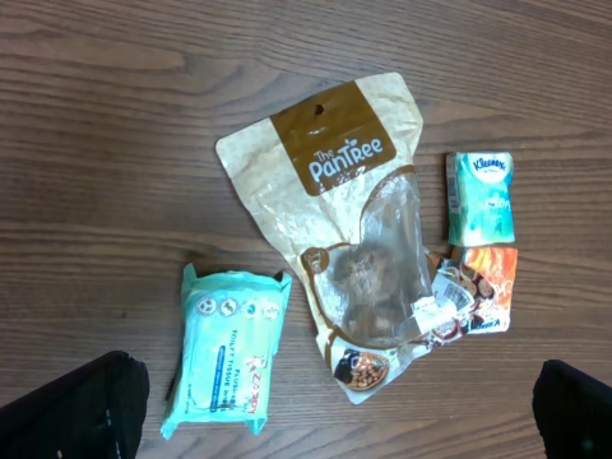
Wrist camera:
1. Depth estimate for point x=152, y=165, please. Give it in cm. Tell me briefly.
About 29.4 centimetres.
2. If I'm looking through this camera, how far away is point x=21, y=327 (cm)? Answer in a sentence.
Its depth is about 29.2 centimetres.
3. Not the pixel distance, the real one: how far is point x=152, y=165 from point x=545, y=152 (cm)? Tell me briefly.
Around 32.9 centimetres, point to point.
